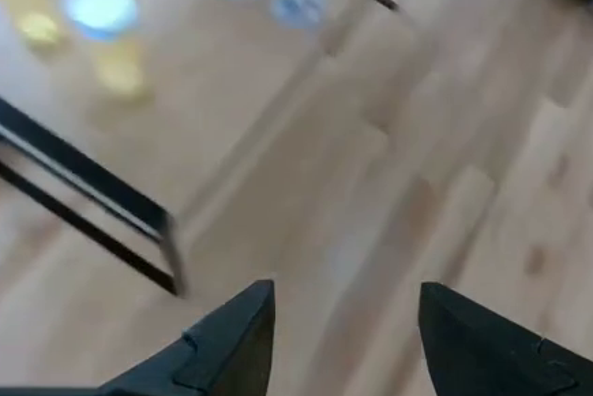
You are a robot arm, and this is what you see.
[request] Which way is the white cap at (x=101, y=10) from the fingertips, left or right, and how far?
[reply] left by 105mm
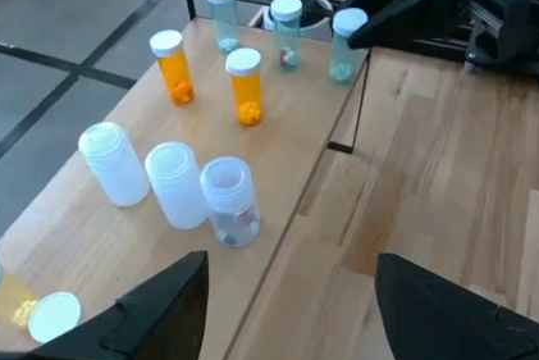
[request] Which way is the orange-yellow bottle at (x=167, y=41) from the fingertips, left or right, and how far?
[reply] left by 89mm
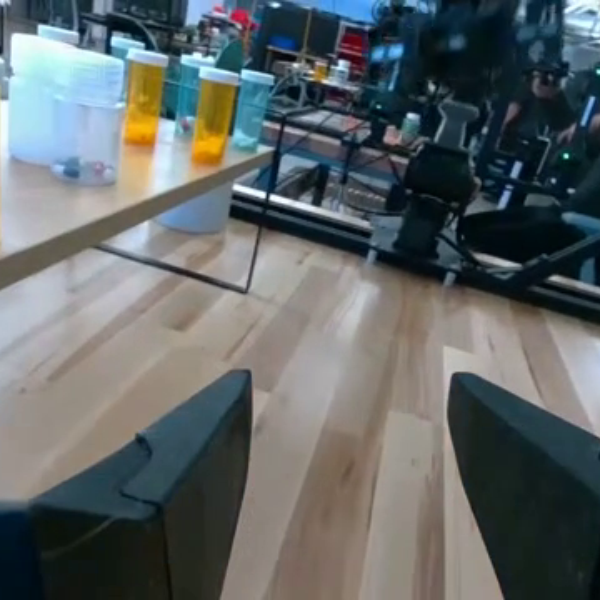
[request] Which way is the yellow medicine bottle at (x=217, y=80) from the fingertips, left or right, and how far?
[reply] left by 74mm
